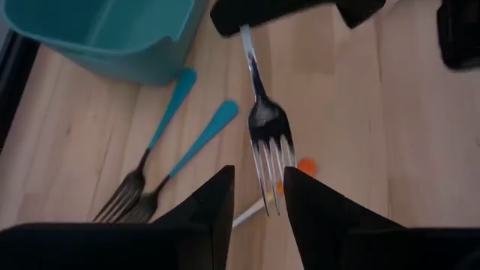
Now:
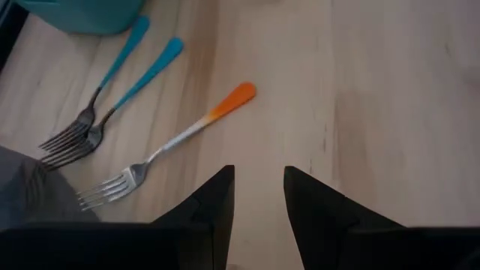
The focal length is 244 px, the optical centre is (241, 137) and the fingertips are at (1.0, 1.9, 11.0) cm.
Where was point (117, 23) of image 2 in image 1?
[165, 78]
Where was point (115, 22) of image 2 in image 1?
[164, 77]
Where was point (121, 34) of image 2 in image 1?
[166, 86]
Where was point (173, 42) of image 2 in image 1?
[227, 104]
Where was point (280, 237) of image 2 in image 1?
out of view
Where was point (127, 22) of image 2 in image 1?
[173, 75]
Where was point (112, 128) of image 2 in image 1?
[166, 196]
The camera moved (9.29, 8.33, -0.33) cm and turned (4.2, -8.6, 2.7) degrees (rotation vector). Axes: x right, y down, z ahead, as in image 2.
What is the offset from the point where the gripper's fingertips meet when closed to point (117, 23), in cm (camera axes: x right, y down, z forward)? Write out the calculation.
Match in image 1: (165, 78)
Lens distortion: small
Corrected for the turn = (165, 78) rotated by (-4.2, 8.6, -2.7) degrees = (202, 101)
Parallax in x = 202 − 117 = 85 px
Pixels from centre = 202 − 241 = -39 px
Depth = (focal length × move right − pixels from centre × move ahead) ÷ parallax = (244 × 9.29 − (-39) × (-0.33)) ÷ 85 = (2266.76 − 12.87) ÷ 85 = 2253.89 ÷ 85 = 26.5 cm
Right of the camera ≈ -13.7 cm
Down from the camera ≈ -12.6 cm
Offset = (right, down, depth) − fingertips = (-13.7, -12.6, 26.5) − (1.0, 1.9, 11.0) = (-14.7, -14.5, 15.5) cm
Between the fingers? no
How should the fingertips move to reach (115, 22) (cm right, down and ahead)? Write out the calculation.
Match in image 1: (164, 77)
Lens distortion: small
Corrected for the turn = (164, 77) rotated by (-4.2, 8.6, -2.7) degrees = (201, 100)
Parallax in x = 201 − 115 = 86 px
Pixels from centre = 201 − 241 = -40 px
Depth = (focal length × move right − pixels from centre × move ahead) ÷ parallax = (244 × 9.29 − (-40) × (-0.33)) ÷ 86 = (2266.76 − 13.2) ÷ 86 = 2253.56 ÷ 86 = 26.2 cm
Right of the camera ≈ -13.7 cm
Down from the camera ≈ -12.5 cm
Offset = (right, down, depth) − fingertips = (-13.7, -12.5, 26.2) − (1.0, 1.9, 11.0) = (-14.7, -14.4, 15.2) cm
Between the fingers? no
